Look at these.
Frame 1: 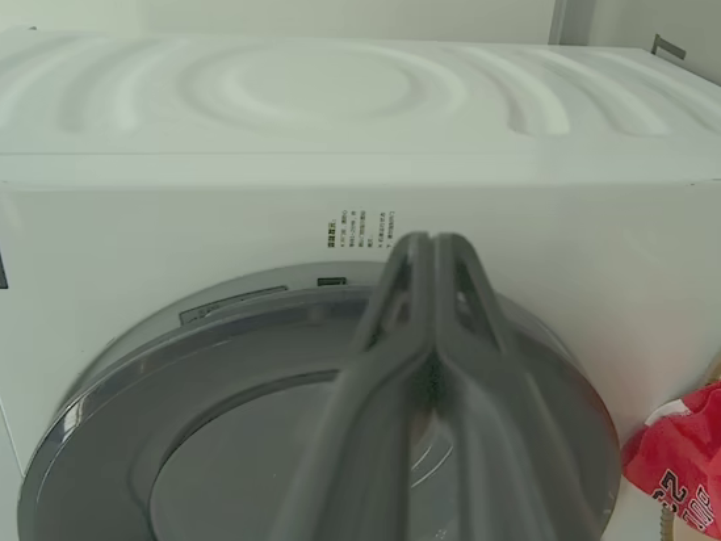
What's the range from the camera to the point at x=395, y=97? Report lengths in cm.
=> 55.5 centimetres.
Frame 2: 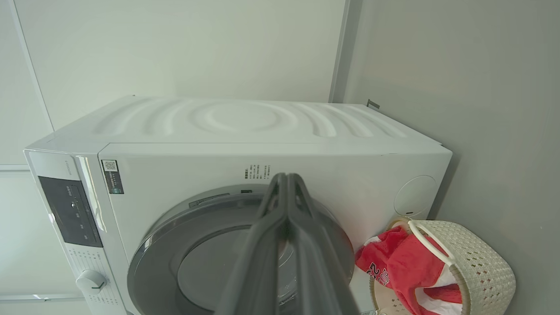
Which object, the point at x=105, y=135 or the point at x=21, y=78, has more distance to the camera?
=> The point at x=21, y=78.
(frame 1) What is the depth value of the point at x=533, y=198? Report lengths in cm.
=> 42.7 centimetres.
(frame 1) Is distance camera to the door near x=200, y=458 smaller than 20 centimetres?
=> No.
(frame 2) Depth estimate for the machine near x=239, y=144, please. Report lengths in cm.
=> 43.7 centimetres.
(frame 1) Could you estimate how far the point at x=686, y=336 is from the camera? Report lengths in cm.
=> 50.0 centimetres.
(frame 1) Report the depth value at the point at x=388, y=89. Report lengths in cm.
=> 57.5 centimetres.
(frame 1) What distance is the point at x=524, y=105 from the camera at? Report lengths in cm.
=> 55.4 centimetres.
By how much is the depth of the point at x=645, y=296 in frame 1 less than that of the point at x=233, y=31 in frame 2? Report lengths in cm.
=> 36.1 centimetres.
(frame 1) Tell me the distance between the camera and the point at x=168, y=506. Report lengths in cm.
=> 48.1 centimetres.
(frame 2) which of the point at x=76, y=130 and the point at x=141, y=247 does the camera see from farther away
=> The point at x=76, y=130.
